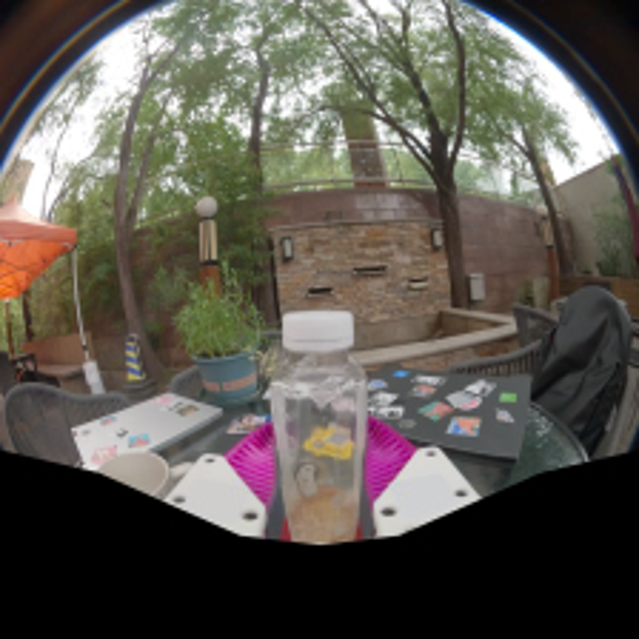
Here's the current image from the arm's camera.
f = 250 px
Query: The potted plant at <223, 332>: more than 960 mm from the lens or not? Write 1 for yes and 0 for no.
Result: 0
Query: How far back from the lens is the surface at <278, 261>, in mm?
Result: Roughly 3065 mm.
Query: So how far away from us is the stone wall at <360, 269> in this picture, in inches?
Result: Roughly 122.8 in.
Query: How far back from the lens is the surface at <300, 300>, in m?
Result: Roughly 3.157 m.
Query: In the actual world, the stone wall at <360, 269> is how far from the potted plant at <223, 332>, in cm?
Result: Roughly 279.7 cm.
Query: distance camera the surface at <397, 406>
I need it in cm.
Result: Roughly 38.2 cm.
